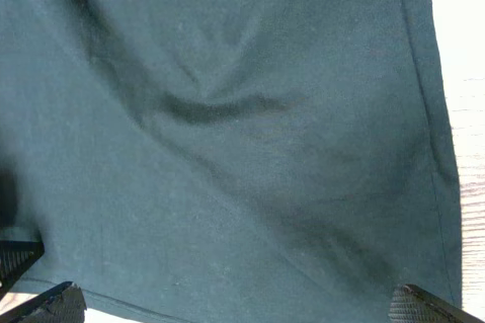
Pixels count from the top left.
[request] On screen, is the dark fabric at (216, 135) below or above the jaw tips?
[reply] Above.
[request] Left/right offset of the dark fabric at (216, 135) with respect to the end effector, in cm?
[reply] Left by 1.7 cm.
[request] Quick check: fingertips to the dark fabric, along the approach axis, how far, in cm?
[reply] About 17.8 cm.
